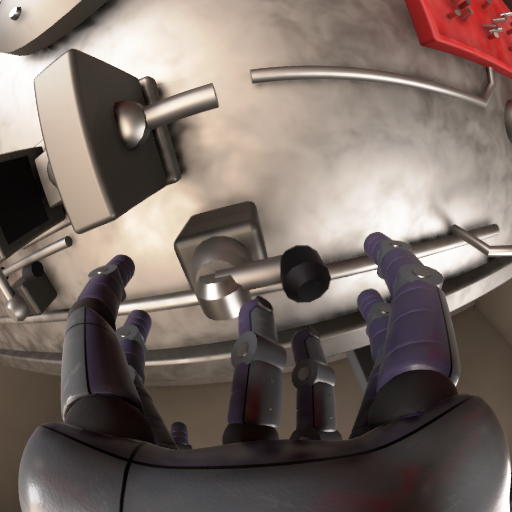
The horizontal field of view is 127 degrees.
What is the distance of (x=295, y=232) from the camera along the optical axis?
0.874 ft

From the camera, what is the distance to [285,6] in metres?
0.141

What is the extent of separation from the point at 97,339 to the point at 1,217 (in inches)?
7.99

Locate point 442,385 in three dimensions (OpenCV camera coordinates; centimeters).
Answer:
(3.9, 2.7, 3.2)

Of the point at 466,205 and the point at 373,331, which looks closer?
the point at 373,331

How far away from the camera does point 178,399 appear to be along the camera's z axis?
1.686m

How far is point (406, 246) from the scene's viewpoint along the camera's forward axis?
0.365ft

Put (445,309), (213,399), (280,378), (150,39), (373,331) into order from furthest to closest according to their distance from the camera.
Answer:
(213,399)
(150,39)
(373,331)
(280,378)
(445,309)

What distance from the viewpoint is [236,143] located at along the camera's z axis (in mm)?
217

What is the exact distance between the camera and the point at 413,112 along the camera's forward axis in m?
0.197

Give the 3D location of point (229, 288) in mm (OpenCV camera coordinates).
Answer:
(-18, 22, 154)

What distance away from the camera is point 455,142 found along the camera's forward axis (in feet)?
0.691

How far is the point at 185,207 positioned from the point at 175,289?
115 millimetres

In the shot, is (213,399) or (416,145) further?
(213,399)

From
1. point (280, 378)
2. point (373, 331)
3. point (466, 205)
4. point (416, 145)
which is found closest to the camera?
point (280, 378)

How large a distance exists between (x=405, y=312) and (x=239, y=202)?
0.211 m

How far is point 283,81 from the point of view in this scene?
187 millimetres

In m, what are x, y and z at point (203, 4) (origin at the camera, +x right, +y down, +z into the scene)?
(-0.056, -0.267, 0.136)

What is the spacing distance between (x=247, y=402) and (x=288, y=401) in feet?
5.908

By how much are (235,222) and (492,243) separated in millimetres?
504

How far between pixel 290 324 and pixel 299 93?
0.304 m

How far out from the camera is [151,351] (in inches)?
13.52

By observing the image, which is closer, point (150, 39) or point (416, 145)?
point (150, 39)
